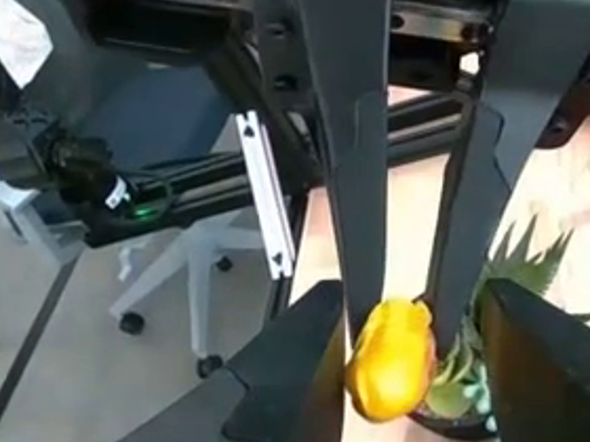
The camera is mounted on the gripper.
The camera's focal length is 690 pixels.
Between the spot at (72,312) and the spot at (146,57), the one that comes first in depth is the spot at (146,57).
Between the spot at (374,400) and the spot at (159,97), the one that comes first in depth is the spot at (374,400).
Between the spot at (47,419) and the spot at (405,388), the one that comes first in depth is the spot at (405,388).
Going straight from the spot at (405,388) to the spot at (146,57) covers 134 mm.
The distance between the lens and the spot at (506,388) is 90 mm.
